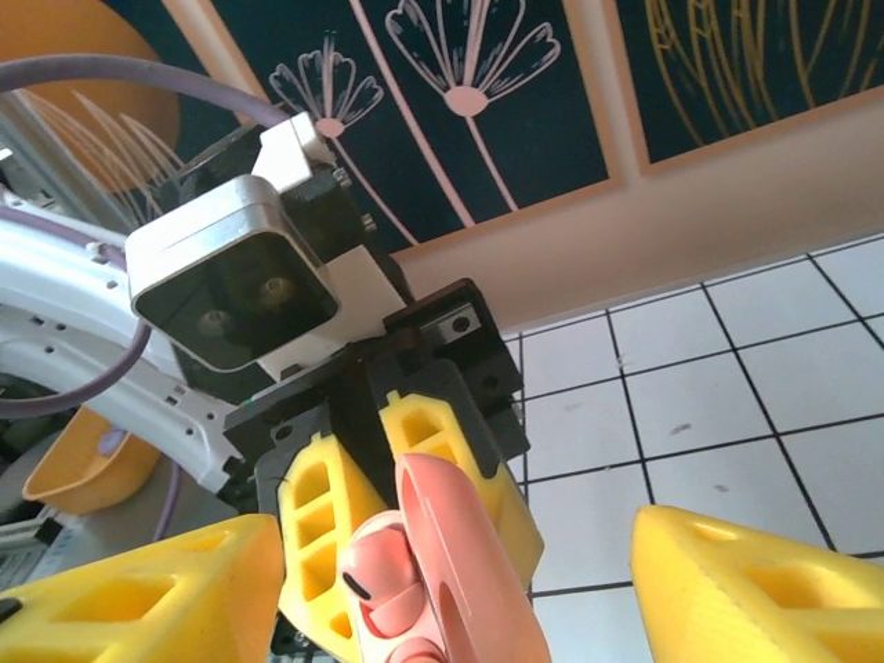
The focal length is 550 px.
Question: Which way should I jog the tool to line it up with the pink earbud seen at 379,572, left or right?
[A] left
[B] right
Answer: [A]

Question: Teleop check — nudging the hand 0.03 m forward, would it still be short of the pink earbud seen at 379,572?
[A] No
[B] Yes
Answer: [A]

